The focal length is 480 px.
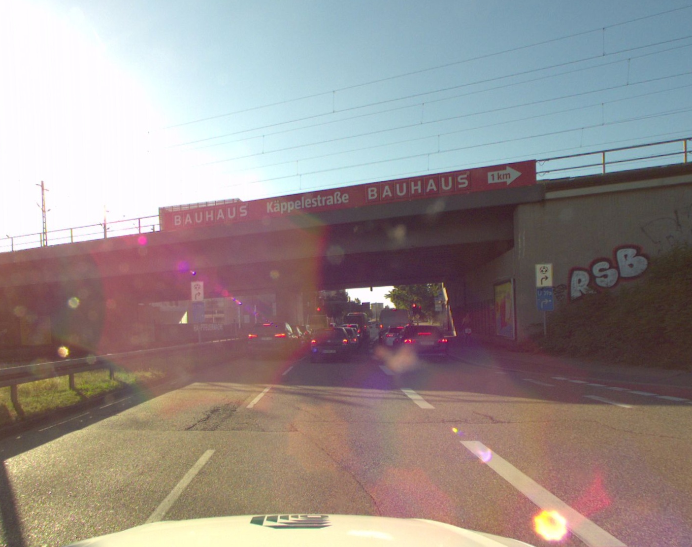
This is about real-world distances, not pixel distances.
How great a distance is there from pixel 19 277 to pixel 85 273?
18.4 feet

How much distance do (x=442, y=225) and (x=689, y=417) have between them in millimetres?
17103

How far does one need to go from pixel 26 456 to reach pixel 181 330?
64642 mm

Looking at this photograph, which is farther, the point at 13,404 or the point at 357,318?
the point at 357,318

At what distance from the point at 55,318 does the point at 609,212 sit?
41.0 m

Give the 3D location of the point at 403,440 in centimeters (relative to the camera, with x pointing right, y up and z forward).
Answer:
(73, -220, 629)

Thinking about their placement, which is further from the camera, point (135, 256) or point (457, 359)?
point (135, 256)

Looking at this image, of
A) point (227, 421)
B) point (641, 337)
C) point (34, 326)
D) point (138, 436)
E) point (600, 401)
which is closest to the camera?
point (138, 436)

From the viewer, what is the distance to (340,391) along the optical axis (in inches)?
420

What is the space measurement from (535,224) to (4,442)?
66.6 ft

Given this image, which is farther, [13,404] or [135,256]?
[135,256]

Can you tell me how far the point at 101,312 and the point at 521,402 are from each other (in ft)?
154

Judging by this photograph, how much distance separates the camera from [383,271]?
35.5 meters

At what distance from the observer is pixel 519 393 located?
33.5 feet

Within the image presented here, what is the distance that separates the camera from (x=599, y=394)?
32.7 ft

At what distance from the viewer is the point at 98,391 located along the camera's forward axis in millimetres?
9443

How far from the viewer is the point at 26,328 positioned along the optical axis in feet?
117

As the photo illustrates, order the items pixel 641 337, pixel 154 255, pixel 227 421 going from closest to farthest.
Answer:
1. pixel 227 421
2. pixel 641 337
3. pixel 154 255

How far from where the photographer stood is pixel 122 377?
11.6 meters

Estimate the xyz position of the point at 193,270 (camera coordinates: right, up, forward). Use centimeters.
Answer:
(-925, 19, 2778)

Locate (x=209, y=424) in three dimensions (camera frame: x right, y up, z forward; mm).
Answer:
(-2143, -2302, 7005)

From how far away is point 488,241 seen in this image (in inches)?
944

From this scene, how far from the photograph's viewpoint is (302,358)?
20.8 meters
